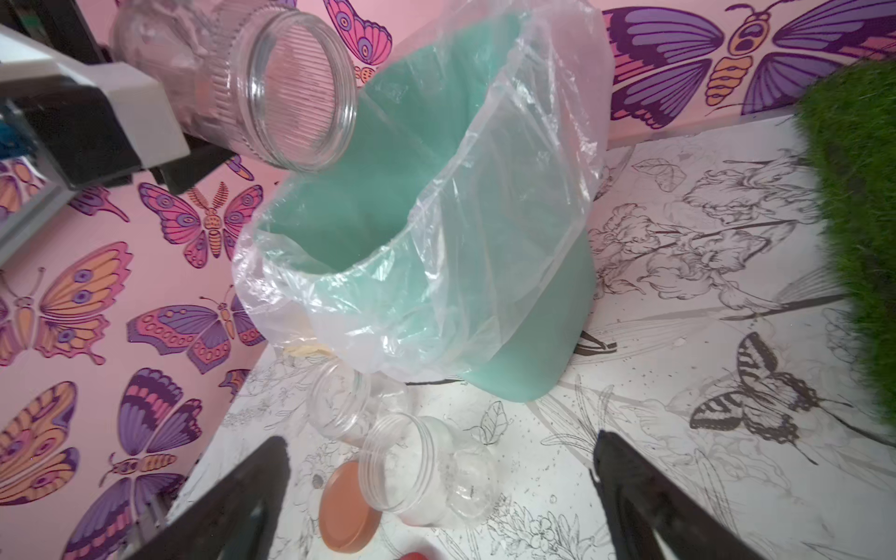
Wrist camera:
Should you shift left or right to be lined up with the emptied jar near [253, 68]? left
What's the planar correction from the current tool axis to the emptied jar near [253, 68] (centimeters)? left 9.5, up 10.4
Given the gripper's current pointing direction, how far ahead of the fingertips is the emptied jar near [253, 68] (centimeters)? 12.1
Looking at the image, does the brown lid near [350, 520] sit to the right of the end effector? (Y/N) N.
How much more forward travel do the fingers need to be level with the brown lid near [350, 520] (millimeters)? 136
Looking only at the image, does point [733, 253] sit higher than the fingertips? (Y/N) Y.
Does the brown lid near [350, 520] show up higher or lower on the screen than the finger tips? Lower.
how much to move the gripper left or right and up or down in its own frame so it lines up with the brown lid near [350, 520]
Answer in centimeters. left 10.1, down 29.5
